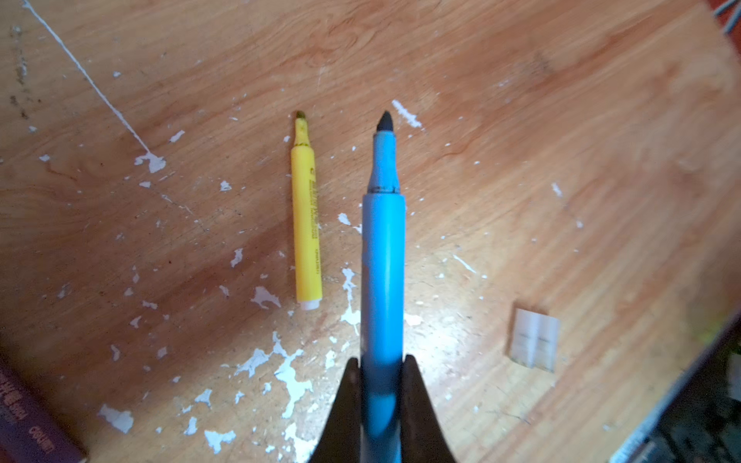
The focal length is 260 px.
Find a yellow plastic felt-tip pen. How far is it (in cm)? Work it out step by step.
Pixel: (302, 153)
Opposite edges: (299, 111), (310, 309)
Size in pixels = √((310 − 299)² + (309 − 111)²) = 198 px
Actual size ≈ 12.4 cm
Depth = focal length × actual size ÷ size in pixels = 260 × 12.4 ÷ 198 = 16.3 cm
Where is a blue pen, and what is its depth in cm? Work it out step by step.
Pixel: (384, 205)
Opposite edges: (362, 286), (403, 287)
Size in pixels = √((403 − 362)² + (287 − 286)²) = 41 px
Actual size ≈ 1.4 cm
Depth = focal length × actual size ÷ size in pixels = 260 × 1.4 ÷ 41 = 8.9 cm
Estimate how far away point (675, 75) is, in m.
0.263
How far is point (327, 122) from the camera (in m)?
0.190
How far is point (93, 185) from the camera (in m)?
0.159
